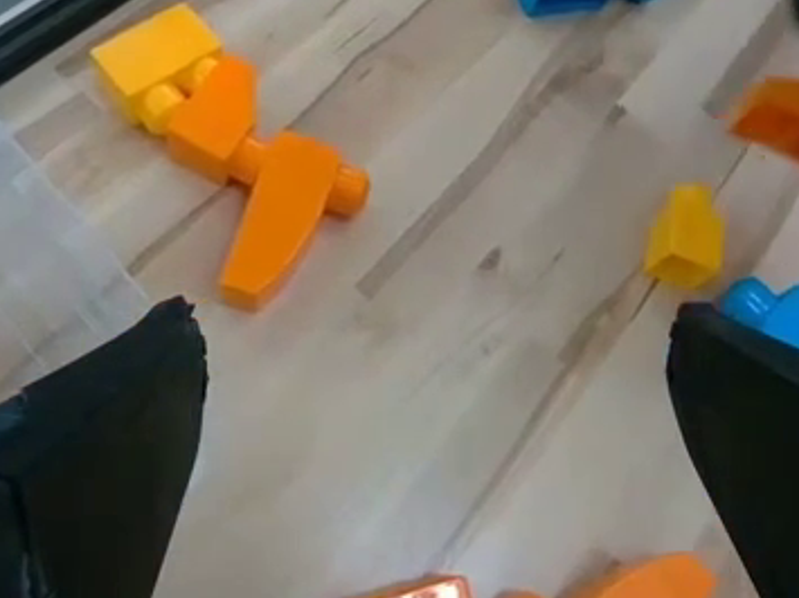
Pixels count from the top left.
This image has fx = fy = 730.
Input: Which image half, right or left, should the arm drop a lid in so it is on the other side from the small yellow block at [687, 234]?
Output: left
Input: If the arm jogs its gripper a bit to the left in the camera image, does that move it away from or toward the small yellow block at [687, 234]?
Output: away from
